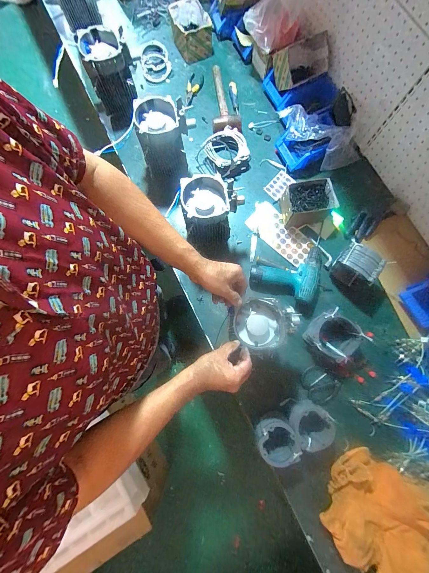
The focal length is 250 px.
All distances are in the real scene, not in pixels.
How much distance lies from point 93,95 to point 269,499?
1924mm

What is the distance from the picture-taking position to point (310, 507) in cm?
65.5

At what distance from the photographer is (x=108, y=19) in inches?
39.07

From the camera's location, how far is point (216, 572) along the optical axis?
3.948 ft

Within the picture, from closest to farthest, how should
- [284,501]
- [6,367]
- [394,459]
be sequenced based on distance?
[6,367], [394,459], [284,501]

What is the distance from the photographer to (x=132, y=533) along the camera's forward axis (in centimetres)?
92.6

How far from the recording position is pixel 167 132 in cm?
64.6

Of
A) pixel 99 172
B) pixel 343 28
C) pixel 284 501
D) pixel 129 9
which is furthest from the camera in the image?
pixel 284 501

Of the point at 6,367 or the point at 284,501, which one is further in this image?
the point at 284,501

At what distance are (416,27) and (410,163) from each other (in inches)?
12.12

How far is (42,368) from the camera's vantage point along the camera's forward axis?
0.664 ft

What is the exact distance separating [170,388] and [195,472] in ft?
3.95

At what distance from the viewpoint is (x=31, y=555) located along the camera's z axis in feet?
0.85

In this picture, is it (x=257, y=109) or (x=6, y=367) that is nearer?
(x=6, y=367)

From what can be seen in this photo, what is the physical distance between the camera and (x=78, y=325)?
240 millimetres

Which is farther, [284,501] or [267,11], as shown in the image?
[284,501]

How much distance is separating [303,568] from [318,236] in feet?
4.80

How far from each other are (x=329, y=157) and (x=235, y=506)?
163.0 cm

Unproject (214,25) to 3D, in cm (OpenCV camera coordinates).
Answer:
(0.2, -97.2, 92.1)

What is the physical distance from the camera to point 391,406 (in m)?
0.70

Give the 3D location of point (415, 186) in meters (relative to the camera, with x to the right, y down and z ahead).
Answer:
(0.615, -0.307, 0.757)

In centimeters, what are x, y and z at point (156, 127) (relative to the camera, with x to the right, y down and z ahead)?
(-16.1, -43.8, 68.3)

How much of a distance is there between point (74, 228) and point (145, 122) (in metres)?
0.59
